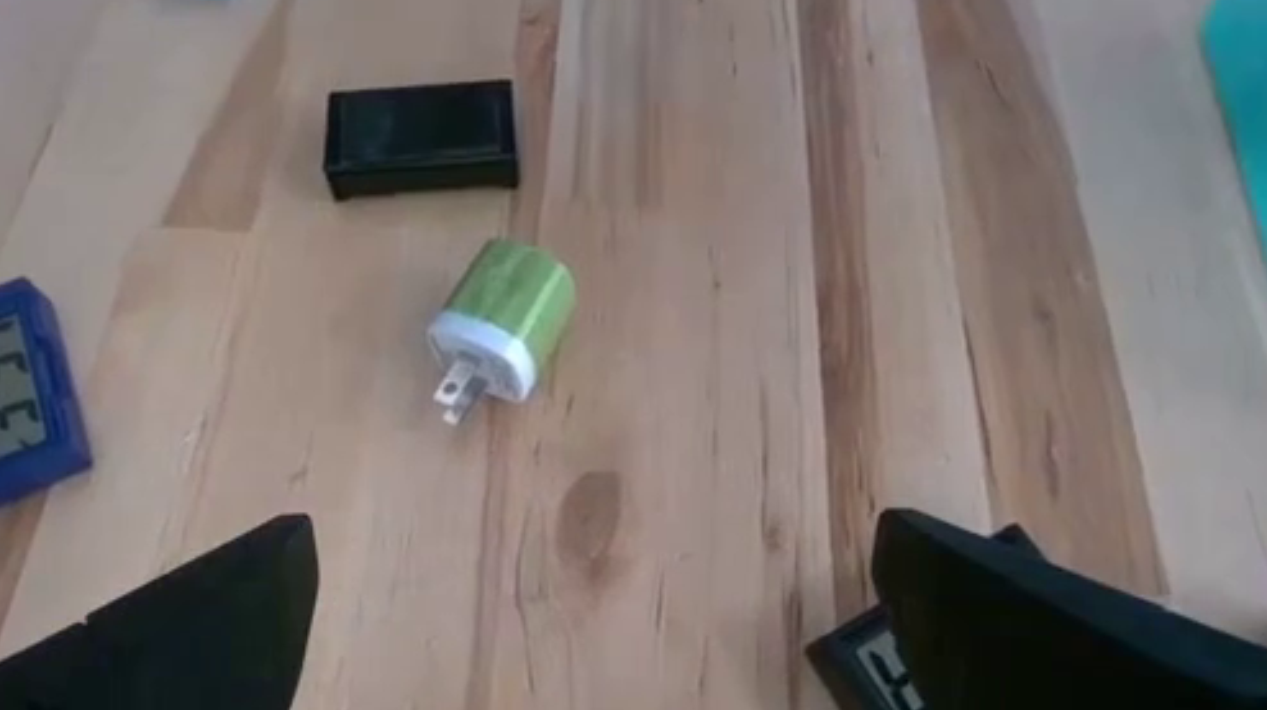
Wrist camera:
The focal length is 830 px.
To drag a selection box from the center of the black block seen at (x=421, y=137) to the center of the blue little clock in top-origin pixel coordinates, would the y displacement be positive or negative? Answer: positive
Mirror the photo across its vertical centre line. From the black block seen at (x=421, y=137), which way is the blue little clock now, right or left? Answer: right
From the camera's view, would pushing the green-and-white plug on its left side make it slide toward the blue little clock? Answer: no
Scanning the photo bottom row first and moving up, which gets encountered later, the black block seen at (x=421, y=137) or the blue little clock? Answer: the black block
